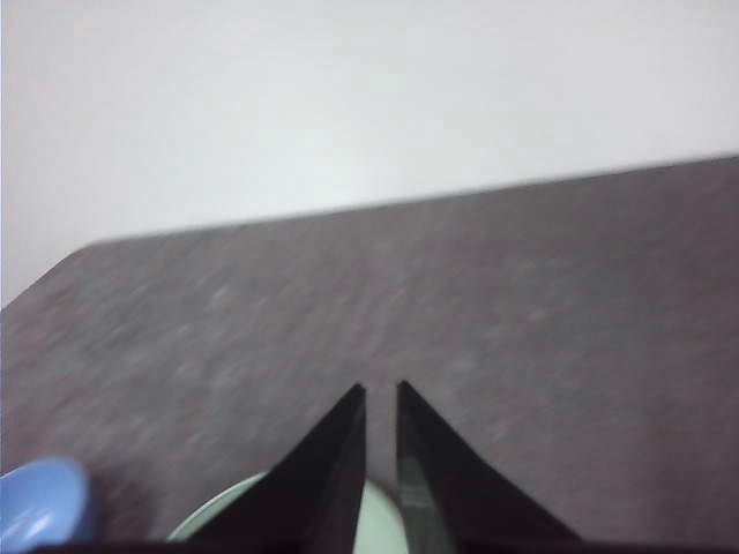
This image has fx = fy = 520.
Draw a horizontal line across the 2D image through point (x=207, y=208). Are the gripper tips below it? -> Yes.
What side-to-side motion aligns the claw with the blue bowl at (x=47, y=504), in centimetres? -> 27.7 cm left.
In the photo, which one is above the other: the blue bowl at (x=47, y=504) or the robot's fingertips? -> The robot's fingertips.
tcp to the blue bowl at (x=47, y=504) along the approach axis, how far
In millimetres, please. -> 232 mm.
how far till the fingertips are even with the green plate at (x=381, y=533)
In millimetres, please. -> 156 mm.
